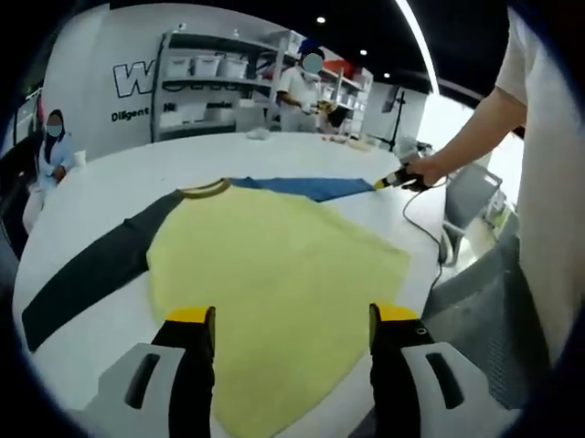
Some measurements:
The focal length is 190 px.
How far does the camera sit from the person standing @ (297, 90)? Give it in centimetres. The person standing @ (297, 90) sits about 147.2 centimetres away.
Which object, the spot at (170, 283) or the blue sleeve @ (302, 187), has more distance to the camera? The blue sleeve @ (302, 187), by depth.
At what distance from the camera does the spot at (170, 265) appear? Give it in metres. Roughly 0.211 metres from the viewpoint.
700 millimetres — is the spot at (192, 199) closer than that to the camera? yes
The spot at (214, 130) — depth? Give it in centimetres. The depth is 214.5 centimetres.
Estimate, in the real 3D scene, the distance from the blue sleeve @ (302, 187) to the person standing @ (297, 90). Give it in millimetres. That's roughly 1450 millimetres.
